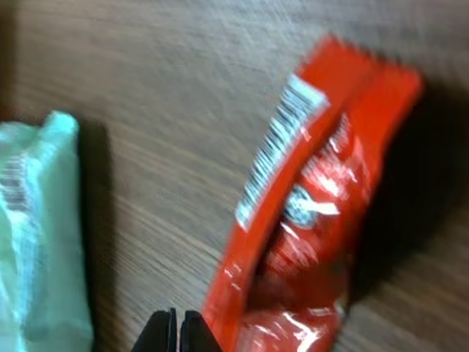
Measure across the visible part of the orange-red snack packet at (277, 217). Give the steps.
True size ≈ 2.5 cm
Edges: (237, 204), (353, 243)
Size in pixels = √((353 - 237)² + (243 - 204)²) = 122 px
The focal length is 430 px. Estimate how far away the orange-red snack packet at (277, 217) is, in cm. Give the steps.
Depth = focal length · true size / size in pixels = 430 · 2.5 / 122 = 8.8 cm
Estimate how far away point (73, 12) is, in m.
0.156
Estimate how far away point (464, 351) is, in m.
0.082
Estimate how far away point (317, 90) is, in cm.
8.2
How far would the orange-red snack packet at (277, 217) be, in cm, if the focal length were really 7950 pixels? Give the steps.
Depth = focal length · true size / size in pixels = 7950 · 2.5 / 122 = 162.9 cm
